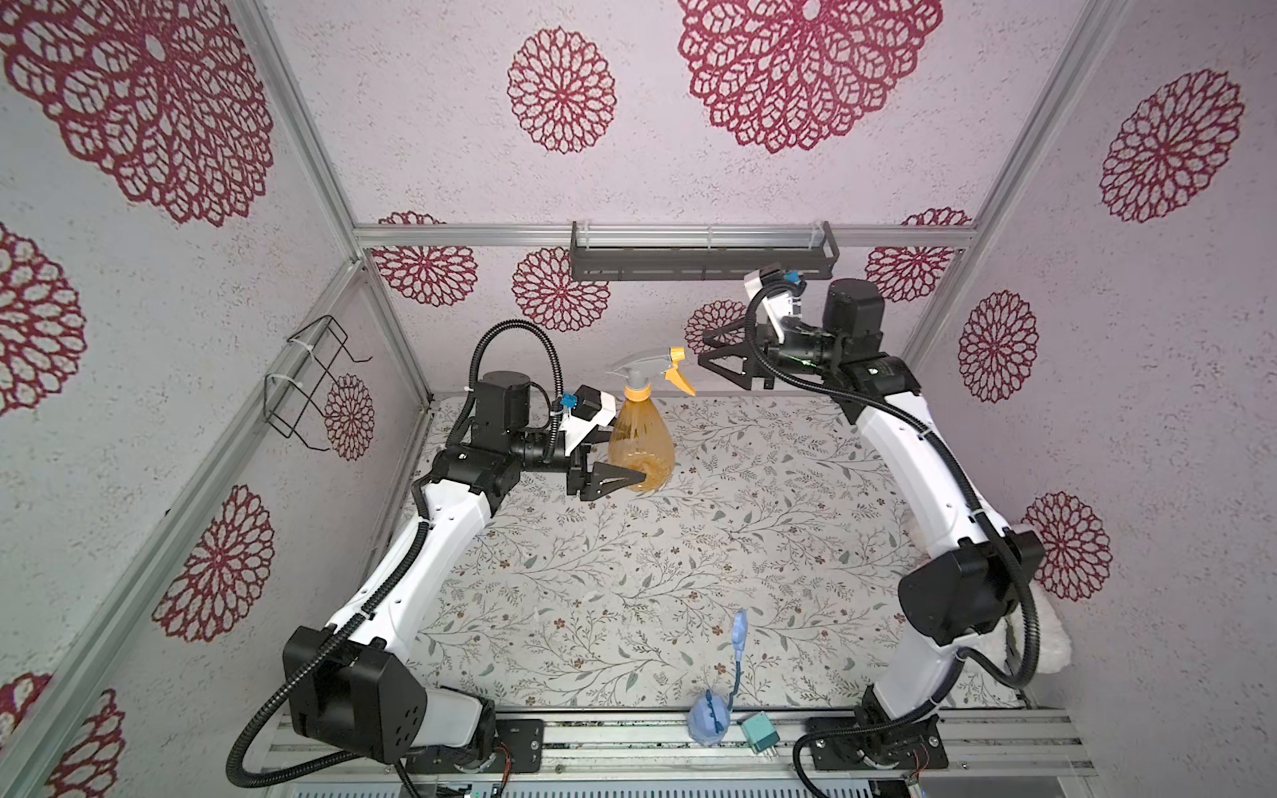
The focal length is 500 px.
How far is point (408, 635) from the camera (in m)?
0.441
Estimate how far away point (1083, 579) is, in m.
0.760
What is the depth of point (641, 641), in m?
0.858
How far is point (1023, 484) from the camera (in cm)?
87.6
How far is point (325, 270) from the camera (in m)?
0.898
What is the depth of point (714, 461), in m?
1.109
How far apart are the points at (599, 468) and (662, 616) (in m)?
0.408
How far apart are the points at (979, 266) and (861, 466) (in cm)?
45.5
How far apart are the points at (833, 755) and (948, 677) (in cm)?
26.8
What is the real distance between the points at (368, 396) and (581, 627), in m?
0.650
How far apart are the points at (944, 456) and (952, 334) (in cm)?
69.9
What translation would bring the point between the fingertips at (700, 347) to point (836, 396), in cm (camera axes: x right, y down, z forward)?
15.3, 7.5, -8.8
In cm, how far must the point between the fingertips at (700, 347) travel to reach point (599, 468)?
22.3
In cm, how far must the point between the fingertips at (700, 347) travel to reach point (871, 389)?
22.8
